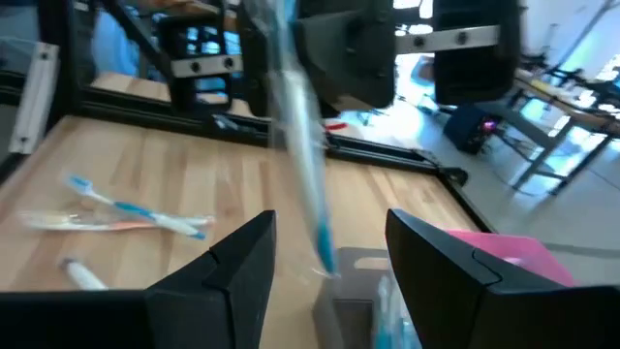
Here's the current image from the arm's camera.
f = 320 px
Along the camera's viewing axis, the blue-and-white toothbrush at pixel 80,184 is three hundred eighty-six millimetres out.
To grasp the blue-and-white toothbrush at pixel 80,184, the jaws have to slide left.
